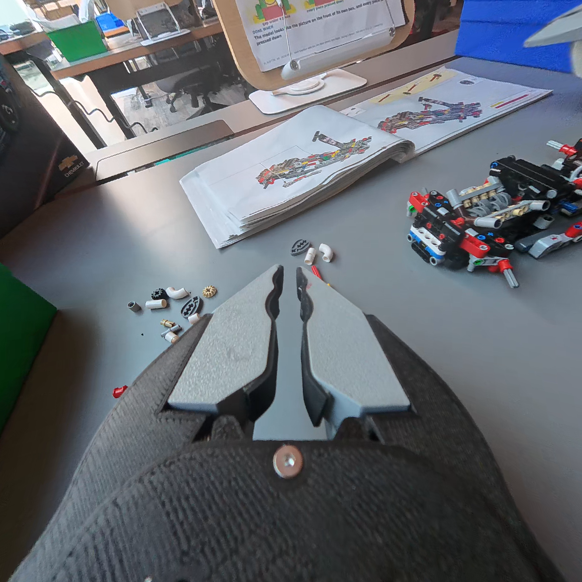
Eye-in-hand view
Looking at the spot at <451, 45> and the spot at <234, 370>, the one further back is the spot at <451, 45>.
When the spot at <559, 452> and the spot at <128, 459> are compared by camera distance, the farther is the spot at <559, 452>.
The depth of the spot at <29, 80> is 1.285 meters.
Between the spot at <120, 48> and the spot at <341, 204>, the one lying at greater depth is the spot at <120, 48>.
